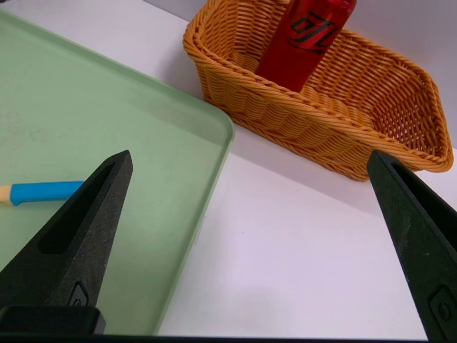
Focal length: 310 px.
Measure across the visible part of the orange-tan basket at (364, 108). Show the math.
Actual size ≈ 29.1 cm
Edge pixels: (188, 25), (452, 156)
Size in the image = sqrt((452 - 188)^2 + (156 - 25)^2) = 295 px
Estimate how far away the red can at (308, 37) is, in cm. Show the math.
Actual size ≈ 5.2 cm
Edge pixels: (279, 23), (328, 48)
Size in the image = sqrt((328 - 279)^2 + (48 - 23)^2) = 55 px
Depth = focal length * actual size / size in the image = 310 * 5.2 / 55 = 29.3 cm
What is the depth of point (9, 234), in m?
0.23
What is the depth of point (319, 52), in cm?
30.1
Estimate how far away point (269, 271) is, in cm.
27.3
